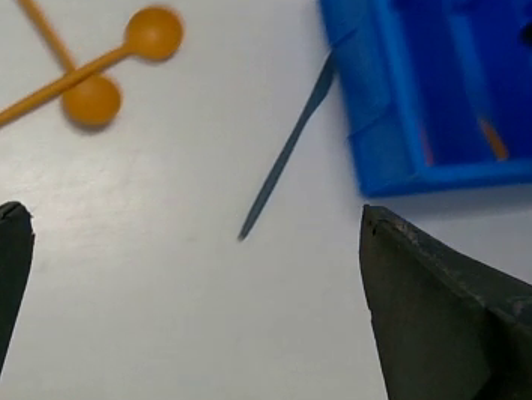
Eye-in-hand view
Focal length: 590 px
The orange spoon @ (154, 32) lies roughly three hundred twenty-two millimetres from the fingertips.
